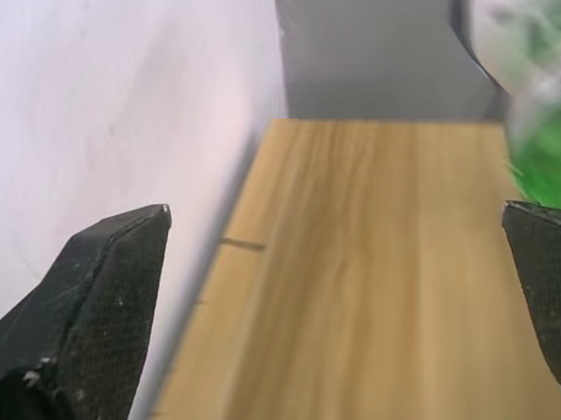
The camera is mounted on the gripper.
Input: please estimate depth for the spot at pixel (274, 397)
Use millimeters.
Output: 360 millimeters.
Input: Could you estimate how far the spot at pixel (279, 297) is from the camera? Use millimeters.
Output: 426 millimeters.
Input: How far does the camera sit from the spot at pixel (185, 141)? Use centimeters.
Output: 41.0 centimeters.
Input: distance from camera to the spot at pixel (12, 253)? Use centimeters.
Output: 23.8 centimeters.
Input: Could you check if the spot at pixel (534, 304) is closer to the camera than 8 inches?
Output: Yes.
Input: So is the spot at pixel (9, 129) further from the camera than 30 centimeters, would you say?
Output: No.
